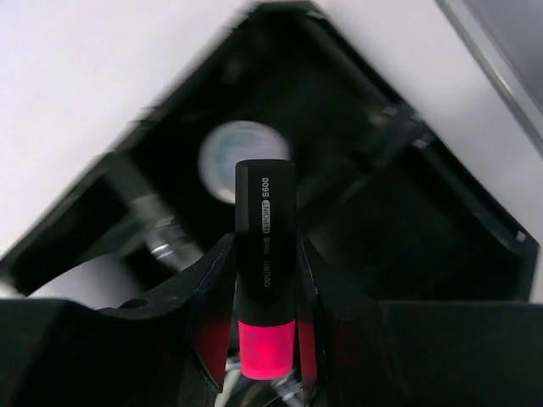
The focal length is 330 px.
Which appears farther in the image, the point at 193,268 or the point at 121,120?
the point at 121,120

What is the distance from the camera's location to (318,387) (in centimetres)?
6.8

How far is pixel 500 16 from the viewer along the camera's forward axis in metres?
0.251

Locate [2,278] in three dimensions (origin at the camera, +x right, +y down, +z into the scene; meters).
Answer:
(-0.219, 0.061, 0.260)

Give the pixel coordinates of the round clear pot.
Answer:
(222, 157)

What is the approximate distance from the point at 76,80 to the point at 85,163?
0.261 feet

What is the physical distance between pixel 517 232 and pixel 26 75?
0.446 m

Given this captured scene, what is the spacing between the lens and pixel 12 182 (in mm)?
333

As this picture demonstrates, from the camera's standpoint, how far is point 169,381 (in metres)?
0.060

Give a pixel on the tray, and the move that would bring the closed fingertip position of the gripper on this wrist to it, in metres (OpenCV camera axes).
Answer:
(441, 254), offset (0.131, 0.022, 0.106)

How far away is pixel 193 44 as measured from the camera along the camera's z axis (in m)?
0.293

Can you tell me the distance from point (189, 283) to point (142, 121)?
171mm

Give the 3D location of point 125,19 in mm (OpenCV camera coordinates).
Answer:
(-143, -168, 305)

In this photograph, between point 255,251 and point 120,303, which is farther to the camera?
point 120,303

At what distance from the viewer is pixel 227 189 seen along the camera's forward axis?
0.779 feet

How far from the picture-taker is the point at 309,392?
0.076 meters

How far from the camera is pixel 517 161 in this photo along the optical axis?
0.248m

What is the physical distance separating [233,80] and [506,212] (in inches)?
8.51

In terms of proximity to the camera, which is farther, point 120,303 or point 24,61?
point 24,61

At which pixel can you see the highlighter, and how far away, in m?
[265,212], 0.131 m
